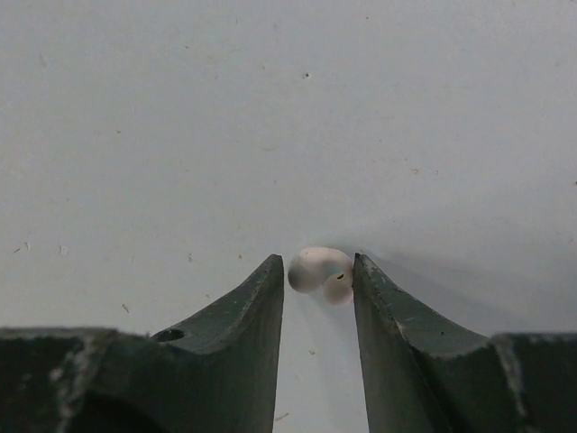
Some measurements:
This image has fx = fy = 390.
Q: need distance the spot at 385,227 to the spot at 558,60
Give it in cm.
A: 8.8 cm
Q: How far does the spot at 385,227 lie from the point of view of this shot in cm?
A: 15.2 cm
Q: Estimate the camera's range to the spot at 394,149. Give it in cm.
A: 14.5 cm
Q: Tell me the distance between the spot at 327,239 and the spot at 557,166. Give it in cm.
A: 9.5 cm
